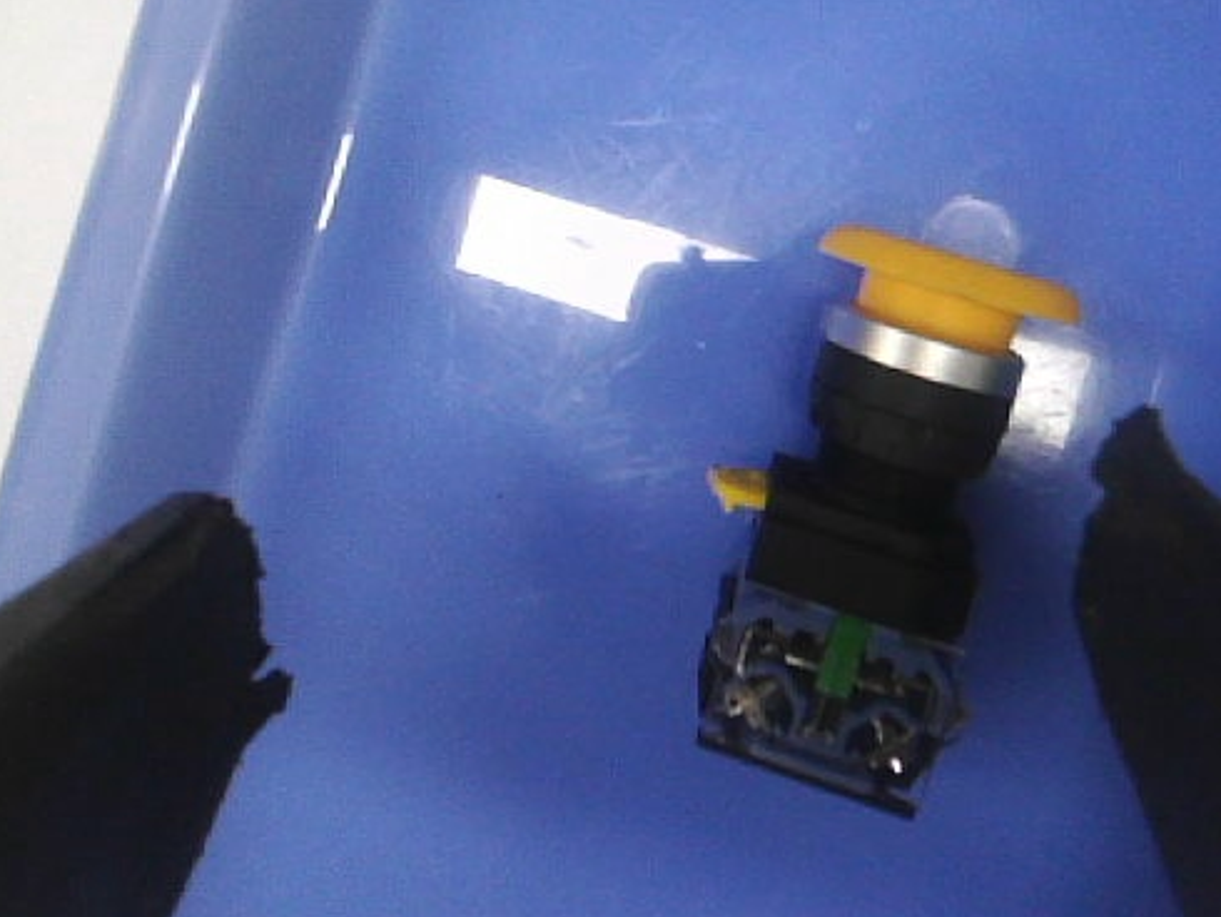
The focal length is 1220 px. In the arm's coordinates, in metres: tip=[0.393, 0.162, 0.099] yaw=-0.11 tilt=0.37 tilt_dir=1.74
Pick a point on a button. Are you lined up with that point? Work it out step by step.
Button: at (878, 489)
Spot straight below the gripper: (704, 494)
Error right in the image ≈ 0.025 m
Error up in the image ≈ 0.006 m
Image right, in the arm's axes = (cos(yaw), sin(yaw)) = (cos(-0.11), sin(-0.11)) = (0.994, -0.110)
Image up, in the arm's axes = (-sin(yaw), cos(yaw)) = (0.110, 0.994)
Move = error right · image right + error up · image up = 0.025 · (0.994, -0.110) + 0.006 · (0.110, 0.994) = (0.026, 0.003) m
Goal = tip + move = (0.393, 0.162) + (0.026, 0.003) = (0.419, 0.165) m
Length of the move = √(0.026² + 0.003²) = 0.026 m
Lined up (within 0.02 m)? 0.026 ≥ 0.02, so no
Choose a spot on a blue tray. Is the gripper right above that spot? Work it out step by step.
Blue tray: at (619, 41)
Spot straight below the gripper: (704, 494)
Error right in the image ≈ -0.017 m
Error up in the image ≈ 0.073 m
Image right, in the arm's axes = (cos(yaw), sin(yaw)) = (cos(-0.11), sin(-0.11)) = (0.994, -0.110)
Image up, in the arm's axes = (-sin(yaw), cos(yaw)) = (0.110, 0.994)
Move = error right · image right + error up · image up = -0.017 · (0.994, -0.110) + 0.073 · (0.110, 0.994) = (-0.009, 0.074) m
Goal = tip + move = (0.393, 0.162) + (-0.009, 0.074) = (0.384, 0.236) m
Length of the move = √((-0.009)² + 0.074²) = 0.075 m
Lined up (within 0.02 m)? 0.075 ≥ 0.02, so no
